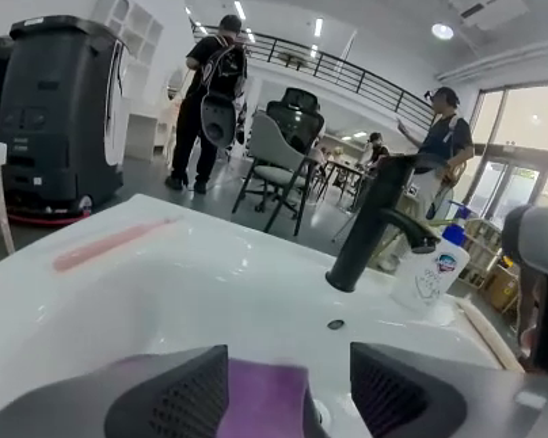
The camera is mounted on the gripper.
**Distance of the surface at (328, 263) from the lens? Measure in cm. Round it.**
30 cm.

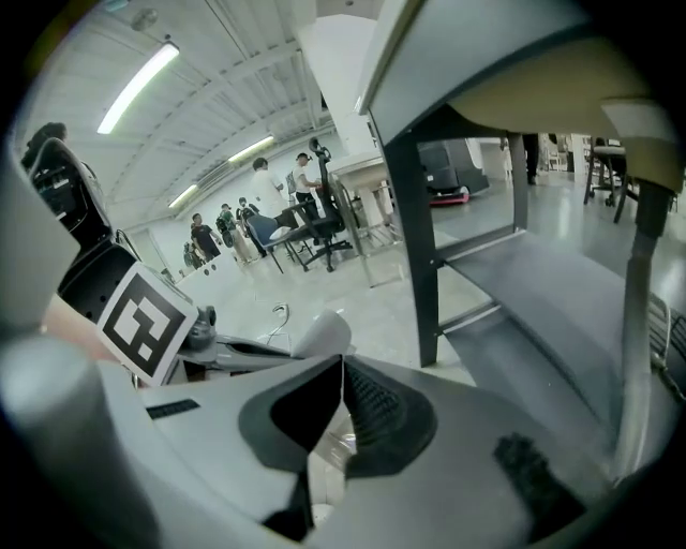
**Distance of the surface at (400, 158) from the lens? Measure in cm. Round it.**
23 cm.

